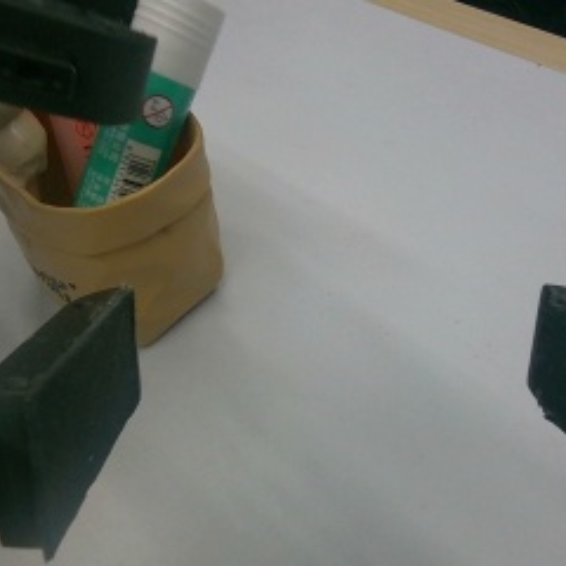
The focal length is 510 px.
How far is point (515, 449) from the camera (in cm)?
18.0
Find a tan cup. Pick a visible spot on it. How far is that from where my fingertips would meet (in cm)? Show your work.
Where the fingertips would meet: at (327, 312), depth ≈ 11.2 cm
Tan cup: at (140, 241), depth ≈ 16.3 cm
Ahead = object depth - fingertip depth = 16.3 - 11.2 = 5.1 cm
Right of the fingertips ≈ -5.5 cm
Down from the fingertips ≈ -1.9 cm
Straight-line distance = √(ahead² + right² + down²) = √(5.1² + (-5.5)² + (-1.9)²) = 7.7 cm
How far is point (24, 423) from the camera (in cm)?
6.3
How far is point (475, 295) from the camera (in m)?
0.223
